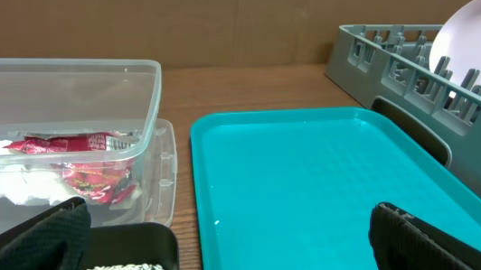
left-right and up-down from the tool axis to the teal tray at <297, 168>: 8.1 centimetres right, 15.0 centimetres down
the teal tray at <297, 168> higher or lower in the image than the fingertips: higher
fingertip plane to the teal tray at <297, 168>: 22.2 centimetres
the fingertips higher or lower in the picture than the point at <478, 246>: higher
